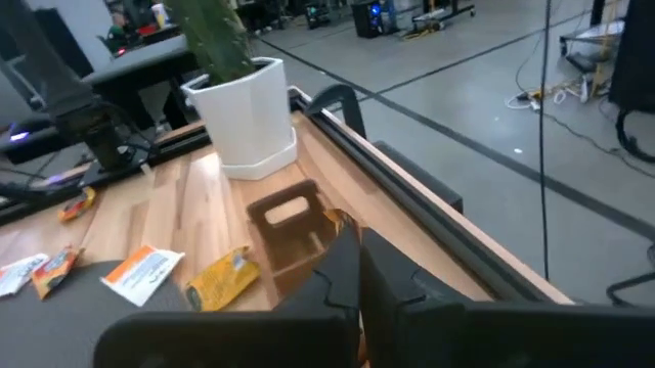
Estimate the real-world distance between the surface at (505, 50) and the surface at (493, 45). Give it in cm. 26cm
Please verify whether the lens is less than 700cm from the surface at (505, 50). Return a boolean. true
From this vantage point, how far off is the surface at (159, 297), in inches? 13in
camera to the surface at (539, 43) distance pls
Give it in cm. 299cm
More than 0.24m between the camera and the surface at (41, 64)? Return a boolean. true
